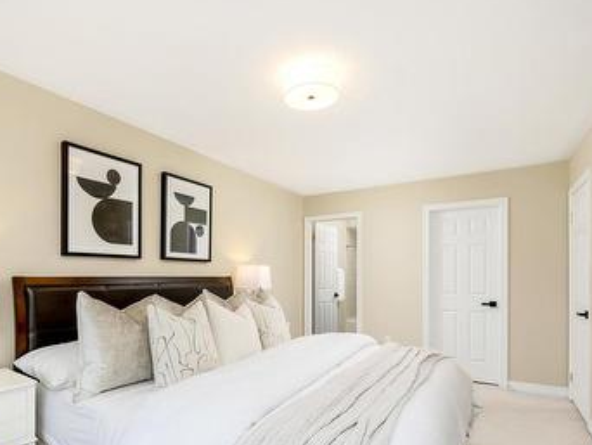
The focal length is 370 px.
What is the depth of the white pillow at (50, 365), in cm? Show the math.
Endpoints: (13, 364), (77, 364)
Actual size ≈ 35.0 cm
Size in pixels = 77 - 13 = 64 px
Depth = focal length × actual size / size in pixels = 370 × 35.0 / 64 = 202.3 cm
